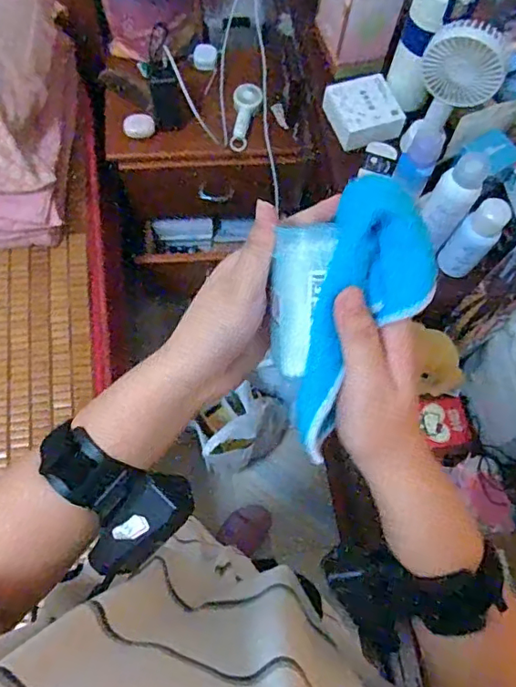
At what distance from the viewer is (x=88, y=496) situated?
0.318 m

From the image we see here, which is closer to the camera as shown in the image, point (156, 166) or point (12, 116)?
point (12, 116)

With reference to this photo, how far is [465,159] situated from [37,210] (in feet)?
2.250

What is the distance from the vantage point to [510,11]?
755mm

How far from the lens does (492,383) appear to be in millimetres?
795

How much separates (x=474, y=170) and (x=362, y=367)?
0.441 meters

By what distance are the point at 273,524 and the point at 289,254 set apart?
177 millimetres

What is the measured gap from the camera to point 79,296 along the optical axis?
0.957 m

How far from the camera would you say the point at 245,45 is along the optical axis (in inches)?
44.91

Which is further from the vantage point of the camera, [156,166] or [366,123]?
[156,166]

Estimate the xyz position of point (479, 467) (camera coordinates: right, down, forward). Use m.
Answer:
(0.333, 0.187, 0.799)

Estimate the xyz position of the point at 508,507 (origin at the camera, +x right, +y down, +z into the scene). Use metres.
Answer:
(0.367, 0.240, 0.777)

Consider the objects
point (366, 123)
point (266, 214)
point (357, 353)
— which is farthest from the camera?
point (366, 123)

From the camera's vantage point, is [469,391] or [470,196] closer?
[470,196]

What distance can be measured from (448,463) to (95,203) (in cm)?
79.0

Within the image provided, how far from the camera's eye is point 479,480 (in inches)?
31.19

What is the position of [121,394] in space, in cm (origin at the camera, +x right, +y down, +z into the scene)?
(-8.2, 3.0, 31.9)

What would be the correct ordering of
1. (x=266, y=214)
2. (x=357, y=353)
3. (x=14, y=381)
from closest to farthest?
(x=357, y=353) → (x=266, y=214) → (x=14, y=381)

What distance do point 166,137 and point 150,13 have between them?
0.771ft

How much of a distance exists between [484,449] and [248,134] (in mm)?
782

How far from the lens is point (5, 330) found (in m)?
0.926

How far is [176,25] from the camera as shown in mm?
1098

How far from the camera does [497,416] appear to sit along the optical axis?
797mm
